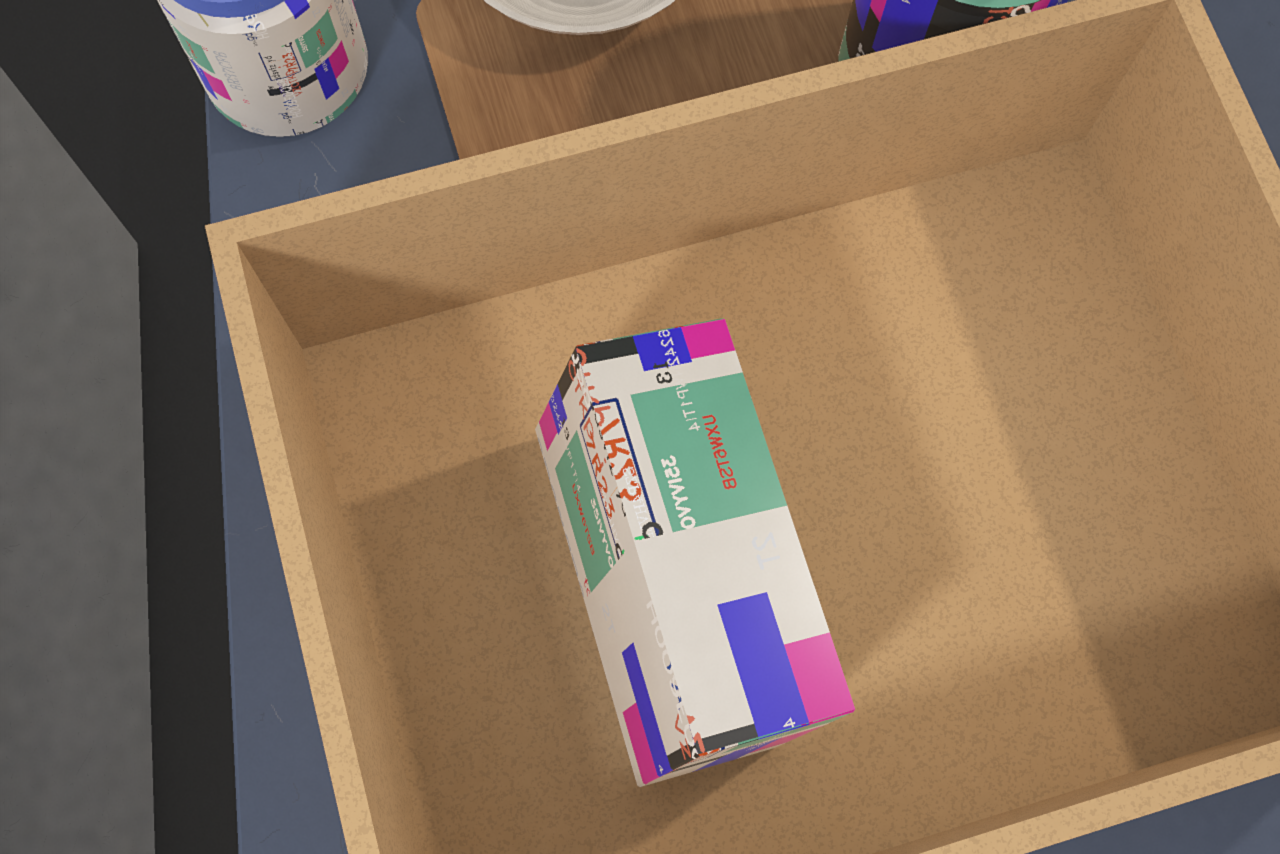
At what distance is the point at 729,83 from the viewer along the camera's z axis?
0.70 meters

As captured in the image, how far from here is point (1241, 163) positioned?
563 mm

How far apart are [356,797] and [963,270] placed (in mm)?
364

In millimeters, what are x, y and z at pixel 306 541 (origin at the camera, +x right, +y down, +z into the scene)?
(-117, 40, 510)

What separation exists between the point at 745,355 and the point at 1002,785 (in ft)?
0.71

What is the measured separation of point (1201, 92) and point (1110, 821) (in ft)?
0.95

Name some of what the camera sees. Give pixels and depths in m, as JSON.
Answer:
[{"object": "box", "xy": [686, 552], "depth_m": 0.529}]

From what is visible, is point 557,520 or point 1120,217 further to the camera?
point 1120,217

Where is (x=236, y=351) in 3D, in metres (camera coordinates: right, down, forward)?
(-0.148, -0.028, 0.530)

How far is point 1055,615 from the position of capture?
24.55 inches

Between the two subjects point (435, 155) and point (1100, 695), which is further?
point (435, 155)

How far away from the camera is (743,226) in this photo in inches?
26.36

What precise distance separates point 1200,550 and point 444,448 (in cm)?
33.5

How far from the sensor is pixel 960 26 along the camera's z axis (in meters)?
0.58

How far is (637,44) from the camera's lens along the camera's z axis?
27.69 inches

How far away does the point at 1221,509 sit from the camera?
2.094 ft

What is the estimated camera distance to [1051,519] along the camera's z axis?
63.6cm

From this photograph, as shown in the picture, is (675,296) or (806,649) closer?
(806,649)
